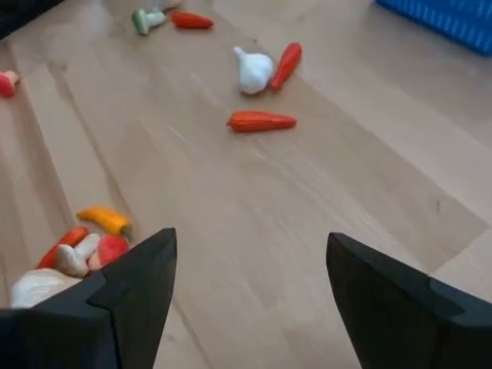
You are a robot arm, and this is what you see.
[request] With the picture turned half a revolution, where would the orange carrot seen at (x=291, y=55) lie relative to the gripper, right or left?
[reply] left
[request] If I nudge the orange carrot horizontally to increase its separation from the gripper, does it move left or right?
[reply] right
